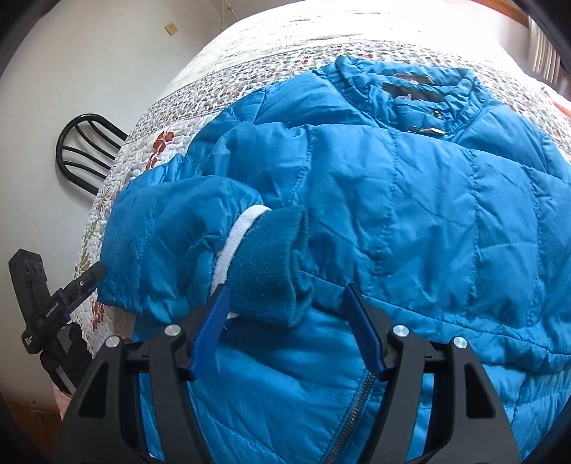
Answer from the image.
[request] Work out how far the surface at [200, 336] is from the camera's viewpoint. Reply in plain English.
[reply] Looks like 2.9 in.
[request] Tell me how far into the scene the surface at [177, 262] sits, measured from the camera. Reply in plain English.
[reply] Approximately 5.7 in.
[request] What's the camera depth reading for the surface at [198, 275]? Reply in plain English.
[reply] I'd estimate 5.1 in.
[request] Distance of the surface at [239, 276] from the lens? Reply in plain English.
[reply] Somewhere near 4.8 in.
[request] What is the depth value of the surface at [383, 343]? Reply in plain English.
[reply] Roughly 2.7 in.
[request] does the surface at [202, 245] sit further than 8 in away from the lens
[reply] no
